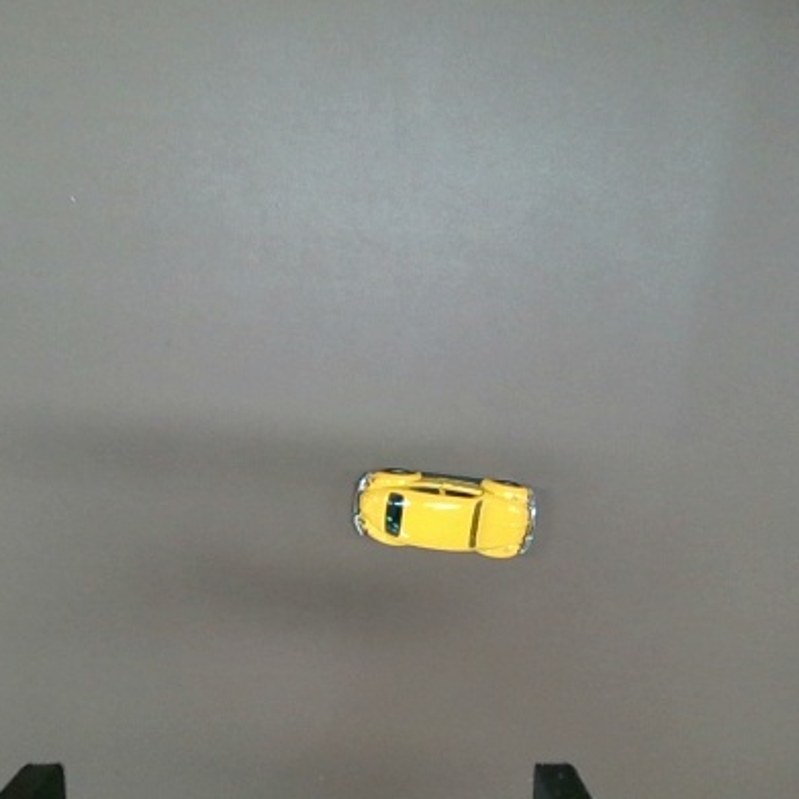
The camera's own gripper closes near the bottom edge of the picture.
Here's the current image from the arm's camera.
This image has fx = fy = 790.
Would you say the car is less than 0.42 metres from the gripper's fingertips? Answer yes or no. yes
